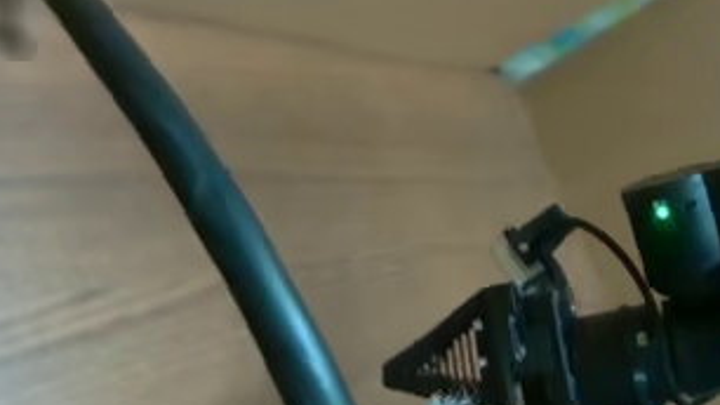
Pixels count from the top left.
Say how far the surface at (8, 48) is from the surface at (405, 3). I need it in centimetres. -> 43 cm
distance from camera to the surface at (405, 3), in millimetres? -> 862 mm
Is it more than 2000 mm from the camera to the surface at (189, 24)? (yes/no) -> no
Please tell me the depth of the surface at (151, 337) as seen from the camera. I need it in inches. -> 23 in
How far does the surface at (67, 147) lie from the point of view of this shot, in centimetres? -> 60 cm
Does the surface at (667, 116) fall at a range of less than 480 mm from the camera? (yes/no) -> no
